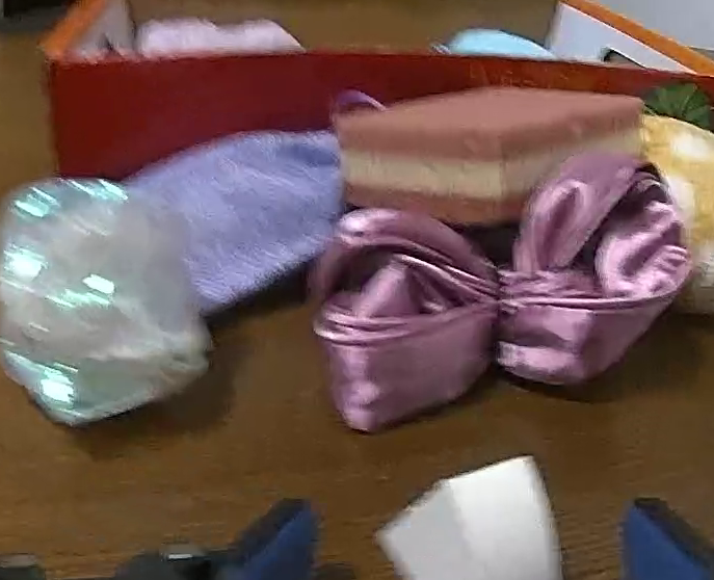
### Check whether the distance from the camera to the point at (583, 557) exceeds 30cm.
no

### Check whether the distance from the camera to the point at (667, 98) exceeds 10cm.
yes

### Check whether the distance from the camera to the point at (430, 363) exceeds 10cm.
yes

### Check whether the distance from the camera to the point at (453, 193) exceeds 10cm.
yes

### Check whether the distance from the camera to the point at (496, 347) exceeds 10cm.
yes

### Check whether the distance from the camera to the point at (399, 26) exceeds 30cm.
yes

